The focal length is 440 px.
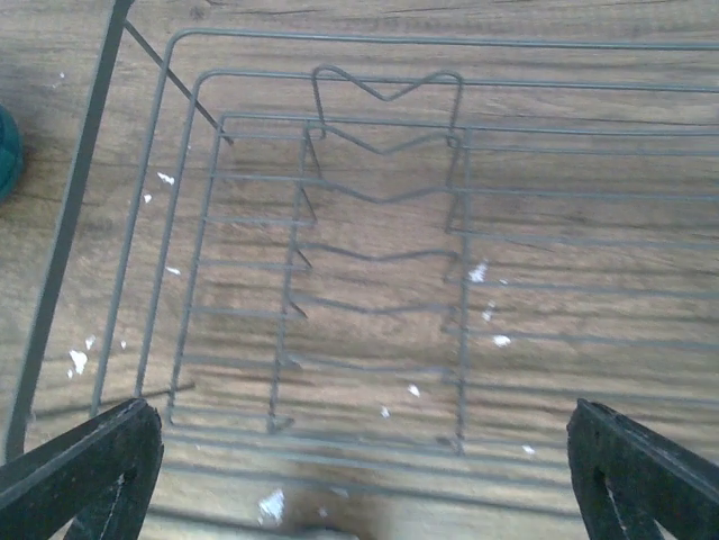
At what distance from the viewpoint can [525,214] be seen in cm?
29.5

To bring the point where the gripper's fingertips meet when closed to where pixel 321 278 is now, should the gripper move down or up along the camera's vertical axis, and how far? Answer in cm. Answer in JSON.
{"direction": "up", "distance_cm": 2.9}

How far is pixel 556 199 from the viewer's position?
29.5 cm

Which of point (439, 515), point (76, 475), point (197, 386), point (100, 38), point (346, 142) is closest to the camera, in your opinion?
point (76, 475)

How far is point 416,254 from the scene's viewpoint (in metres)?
0.294

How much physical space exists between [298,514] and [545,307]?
20.1cm

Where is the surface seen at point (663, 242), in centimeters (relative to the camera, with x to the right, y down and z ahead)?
(20.0, -1.8, 28.3)

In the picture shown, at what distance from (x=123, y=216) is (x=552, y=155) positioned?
30.9cm

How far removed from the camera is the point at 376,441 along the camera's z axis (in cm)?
27.1

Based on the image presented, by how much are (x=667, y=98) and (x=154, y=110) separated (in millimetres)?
338

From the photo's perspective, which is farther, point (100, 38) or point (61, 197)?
point (100, 38)

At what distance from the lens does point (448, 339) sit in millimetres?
281

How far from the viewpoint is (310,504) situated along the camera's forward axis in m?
0.266

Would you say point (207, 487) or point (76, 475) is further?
point (207, 487)

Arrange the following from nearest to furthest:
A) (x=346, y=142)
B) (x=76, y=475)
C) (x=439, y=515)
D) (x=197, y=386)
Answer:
(x=76, y=475) < (x=439, y=515) < (x=197, y=386) < (x=346, y=142)

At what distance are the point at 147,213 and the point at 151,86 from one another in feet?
0.345

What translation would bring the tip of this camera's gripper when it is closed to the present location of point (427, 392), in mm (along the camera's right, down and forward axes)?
(42, 42, 179)

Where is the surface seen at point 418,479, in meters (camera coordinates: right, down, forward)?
(0.037, 0.127, 0.264)

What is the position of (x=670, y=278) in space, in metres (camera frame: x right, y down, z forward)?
(0.201, 0.005, 0.278)

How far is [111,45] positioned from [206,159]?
0.369 ft

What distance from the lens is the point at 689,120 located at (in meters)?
0.300

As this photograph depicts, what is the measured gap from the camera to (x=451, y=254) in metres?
0.292

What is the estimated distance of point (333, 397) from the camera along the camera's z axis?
27.8 centimetres

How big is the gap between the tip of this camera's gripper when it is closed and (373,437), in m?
0.190

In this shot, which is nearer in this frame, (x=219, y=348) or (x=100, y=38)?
(x=219, y=348)

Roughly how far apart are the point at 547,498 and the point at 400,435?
3.65 inches

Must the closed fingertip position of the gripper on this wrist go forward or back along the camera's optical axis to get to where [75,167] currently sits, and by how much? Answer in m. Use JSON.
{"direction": "forward", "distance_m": 0.102}
